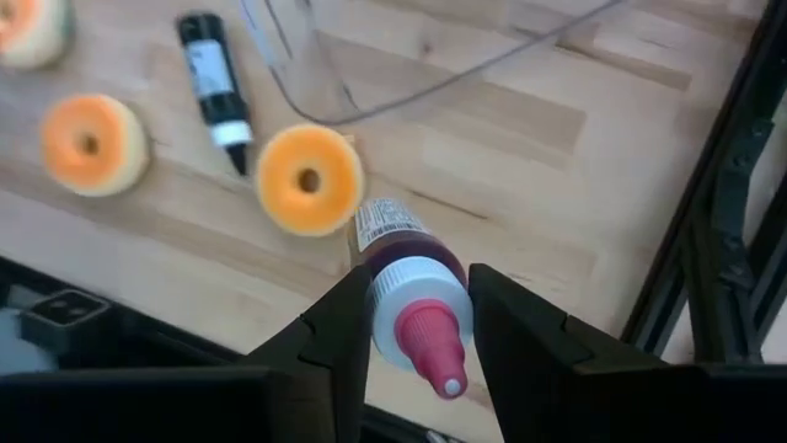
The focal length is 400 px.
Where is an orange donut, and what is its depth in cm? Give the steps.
Position in the image: (310, 171)
Edge pixels: (309, 124), (309, 235)
Size in the image = 235 - 124 = 111 px
Real size: about 8.2 cm
Distance = focal length * real size / size in the image = 400 * 8.2 / 111 = 29.5 cm
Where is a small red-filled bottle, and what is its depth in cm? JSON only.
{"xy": [422, 320], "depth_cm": 9.7}
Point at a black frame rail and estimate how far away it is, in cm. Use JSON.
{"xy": [715, 272], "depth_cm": 23.5}
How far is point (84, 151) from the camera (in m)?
0.323
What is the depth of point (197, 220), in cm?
34.1
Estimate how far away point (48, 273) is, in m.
0.370
